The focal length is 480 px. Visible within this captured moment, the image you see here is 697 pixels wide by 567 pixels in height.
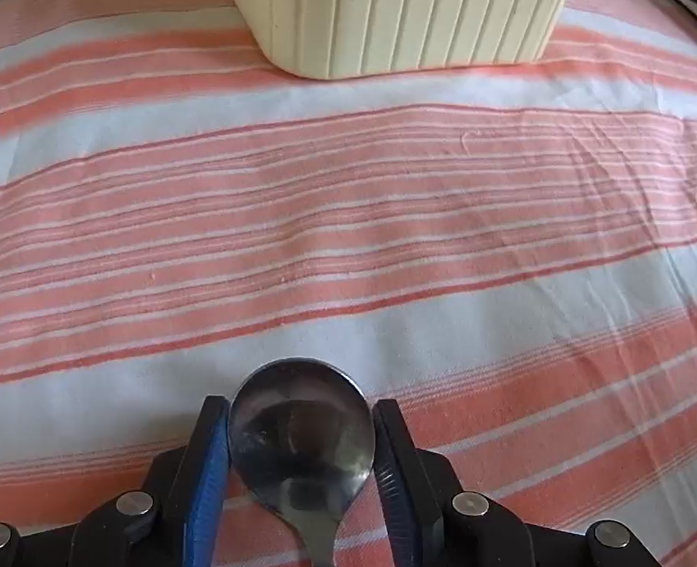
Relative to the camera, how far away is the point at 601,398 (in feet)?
0.461

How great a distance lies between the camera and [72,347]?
124mm

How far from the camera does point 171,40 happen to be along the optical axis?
0.200 meters

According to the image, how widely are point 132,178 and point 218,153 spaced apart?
0.033 meters

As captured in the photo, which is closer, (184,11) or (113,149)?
(113,149)

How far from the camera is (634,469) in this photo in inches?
5.10

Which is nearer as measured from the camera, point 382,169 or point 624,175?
point 382,169

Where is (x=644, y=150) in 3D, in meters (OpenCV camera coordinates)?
(0.157, -0.069, 0.213)

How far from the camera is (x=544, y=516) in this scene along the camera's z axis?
11.9cm

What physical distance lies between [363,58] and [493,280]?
111mm

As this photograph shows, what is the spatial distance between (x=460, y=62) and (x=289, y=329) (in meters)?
0.161

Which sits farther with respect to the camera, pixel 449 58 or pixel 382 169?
pixel 449 58

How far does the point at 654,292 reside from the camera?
16.7 centimetres

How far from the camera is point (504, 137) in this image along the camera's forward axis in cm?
19.4

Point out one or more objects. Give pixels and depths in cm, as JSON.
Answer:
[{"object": "striped tablecloth", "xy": [225, 212], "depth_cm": 15.4}, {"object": "steel spoon", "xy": [303, 446], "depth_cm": 10.3}]

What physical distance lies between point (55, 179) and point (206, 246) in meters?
0.068

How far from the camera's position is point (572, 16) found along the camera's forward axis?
276 millimetres

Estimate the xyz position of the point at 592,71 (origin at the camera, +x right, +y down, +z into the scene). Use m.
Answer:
(0.148, -0.125, 0.242)
